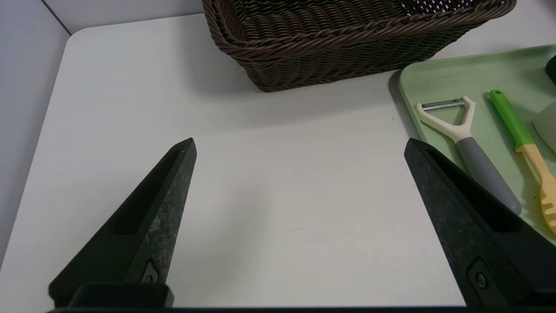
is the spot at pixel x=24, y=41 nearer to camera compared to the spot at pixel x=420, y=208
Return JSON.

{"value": false}

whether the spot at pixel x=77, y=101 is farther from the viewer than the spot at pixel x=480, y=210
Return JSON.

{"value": true}

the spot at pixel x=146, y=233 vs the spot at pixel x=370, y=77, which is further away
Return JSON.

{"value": "spot at pixel x=370, y=77"}

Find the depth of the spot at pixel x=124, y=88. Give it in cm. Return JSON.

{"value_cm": 35.6}

